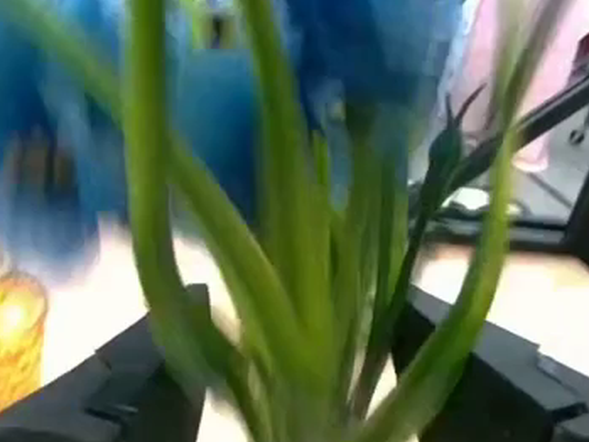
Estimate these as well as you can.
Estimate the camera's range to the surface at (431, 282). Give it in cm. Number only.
53.4
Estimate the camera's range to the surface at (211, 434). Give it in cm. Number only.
32.1
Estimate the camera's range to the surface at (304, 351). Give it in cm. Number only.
8.0
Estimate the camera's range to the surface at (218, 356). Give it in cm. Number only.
8.0
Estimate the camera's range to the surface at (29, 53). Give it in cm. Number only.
7.3
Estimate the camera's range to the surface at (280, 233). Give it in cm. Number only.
7.6
